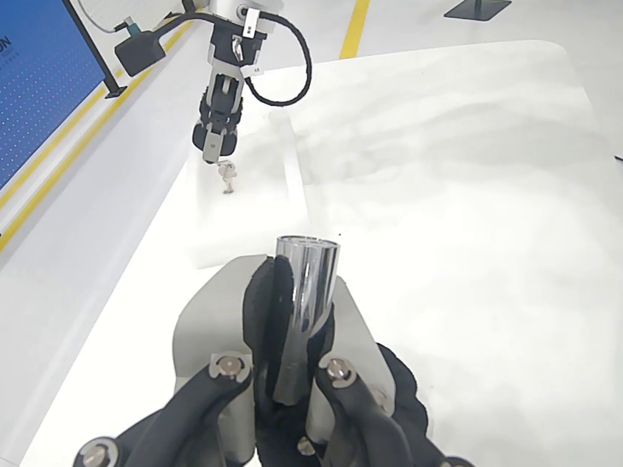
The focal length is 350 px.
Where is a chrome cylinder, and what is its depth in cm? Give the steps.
Location: (305, 264)
Endpoints: (289, 405), (309, 237)
Apparent size = √((309 − 289)² + (405 − 237)²) = 169 px
Actual size ≈ 5.3 cm
Depth = focal length × actual size ÷ apparent size = 350 × 5.3 ÷ 169 = 11.0 cm
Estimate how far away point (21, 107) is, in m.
1.994
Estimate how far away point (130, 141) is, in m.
2.117
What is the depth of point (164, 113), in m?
2.204
